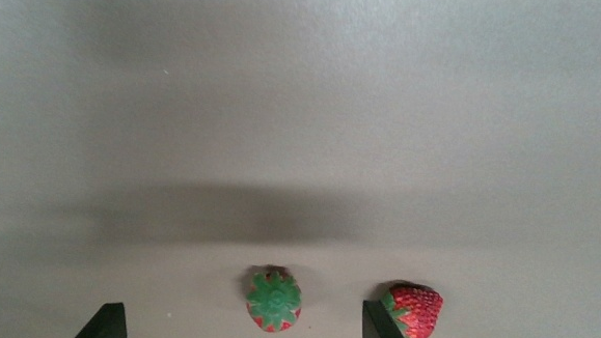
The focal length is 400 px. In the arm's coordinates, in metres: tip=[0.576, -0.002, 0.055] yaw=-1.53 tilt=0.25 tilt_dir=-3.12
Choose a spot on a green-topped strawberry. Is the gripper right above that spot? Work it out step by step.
Green-topped strawberry: at (274, 298)
Spot straight below the gripper: (251, 229)
Gap right in the picture ≈ 0.013 m
Gap up in the picture ≈ -0.032 m
Picture right, in the arm's axes = (cos(yaw), sin(yaw)) = (cos(-1.53), sin(-1.53)) = (0.041, -0.999)
Picture up, in the arm's axes = (-sin(yaw), cos(yaw)) = (0.999, 0.041)
Move = gap right × picture right + gap up × picture up = 0.013 × (0.041, -0.999) + (-0.032) × (0.999, 0.041) = (-0.031, -0.014) m
New position = tip + move = (0.576, -0.002) + (-0.031, -0.014) = (0.545, -0.016) m
Distance to move = √((-0.031)² + (-0.014)²) = 0.034 m
Lined up (within 0.02 m)? 0.034 ≥ 0.02, so no
